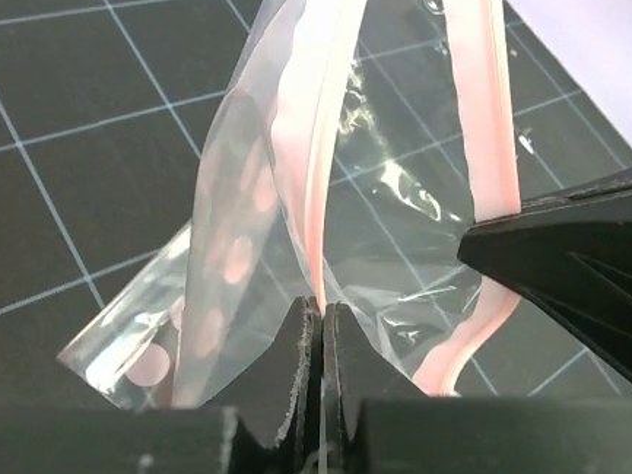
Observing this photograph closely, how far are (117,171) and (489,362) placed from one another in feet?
0.990

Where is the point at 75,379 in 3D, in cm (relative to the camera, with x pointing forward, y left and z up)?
(32.7, 13.7, -8.1)

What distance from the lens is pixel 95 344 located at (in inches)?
13.43

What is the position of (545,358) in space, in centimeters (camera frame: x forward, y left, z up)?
(44.0, -18.0, -9.5)

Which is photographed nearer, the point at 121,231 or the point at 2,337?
the point at 2,337

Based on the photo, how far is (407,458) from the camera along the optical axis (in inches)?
1.34

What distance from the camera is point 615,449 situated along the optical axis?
0.032 metres

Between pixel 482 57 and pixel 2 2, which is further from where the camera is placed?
pixel 2 2

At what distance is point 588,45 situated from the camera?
67.0cm

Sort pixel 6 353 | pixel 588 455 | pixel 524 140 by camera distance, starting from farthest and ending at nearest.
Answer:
pixel 524 140 → pixel 6 353 → pixel 588 455

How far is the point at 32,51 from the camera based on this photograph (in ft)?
1.401

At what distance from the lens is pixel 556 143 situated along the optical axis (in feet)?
1.890

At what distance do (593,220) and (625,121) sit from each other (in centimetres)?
58.6

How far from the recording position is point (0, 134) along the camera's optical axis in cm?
38.6

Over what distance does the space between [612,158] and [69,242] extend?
20.90 inches

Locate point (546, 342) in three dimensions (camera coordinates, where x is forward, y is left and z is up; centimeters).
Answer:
(44.9, -18.4, -8.4)

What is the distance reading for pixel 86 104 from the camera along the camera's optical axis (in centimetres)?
41.9

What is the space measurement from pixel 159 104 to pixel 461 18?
0.332m

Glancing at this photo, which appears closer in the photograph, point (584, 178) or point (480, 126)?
point (480, 126)

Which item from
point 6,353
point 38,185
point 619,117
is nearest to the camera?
point 6,353

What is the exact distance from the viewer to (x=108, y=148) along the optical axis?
1.337ft

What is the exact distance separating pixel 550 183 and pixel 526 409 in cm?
55.5
